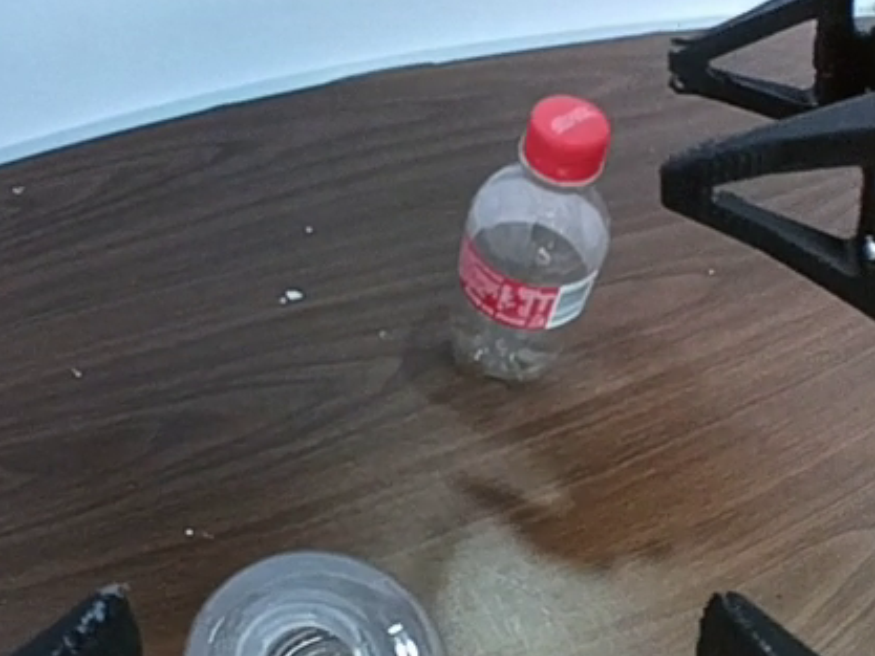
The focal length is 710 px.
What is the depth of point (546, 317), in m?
0.30
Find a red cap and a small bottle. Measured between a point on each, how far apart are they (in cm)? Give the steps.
Red cap: at (567, 139), depth ~ 24.0 cm
Small bottle: at (540, 223), depth ~ 26.9 cm
Gap in the image plane ~ 2.8 cm
Depth gap = 26.9 - 24.0 = 2.9 cm
Total distance = sqrt(gap in the image plane**2 + depth gap**2) = sqrt(2.8**2 + 2.9**2) = 4.0 cm
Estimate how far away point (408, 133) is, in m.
0.47
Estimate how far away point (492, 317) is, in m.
0.31
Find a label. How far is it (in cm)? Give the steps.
Position in the image: (525, 307)
Edges: (460, 275), (581, 308)
Span in the image = sqrt((581 - 460)**2 + (308 - 275)**2) = 125 px
Physical span ~ 5.5 cm
Distance = focal length * physical span / span in the image = 710 * 5.5 / 125 = 31.2 cm
